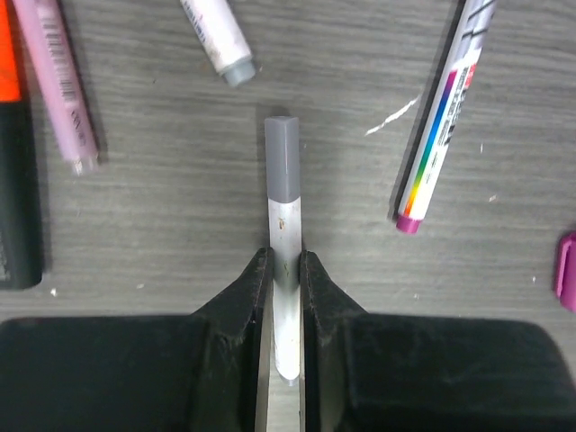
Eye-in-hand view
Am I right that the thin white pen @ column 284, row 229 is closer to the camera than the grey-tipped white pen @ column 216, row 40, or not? No.
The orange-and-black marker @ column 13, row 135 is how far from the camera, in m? Its depth is about 0.117m.
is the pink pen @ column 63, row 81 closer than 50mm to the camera No.
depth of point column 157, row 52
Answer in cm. Roughly 12.1cm.
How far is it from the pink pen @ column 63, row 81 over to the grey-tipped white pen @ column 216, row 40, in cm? It comes to 5.2cm.
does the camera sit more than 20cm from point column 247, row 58 No.
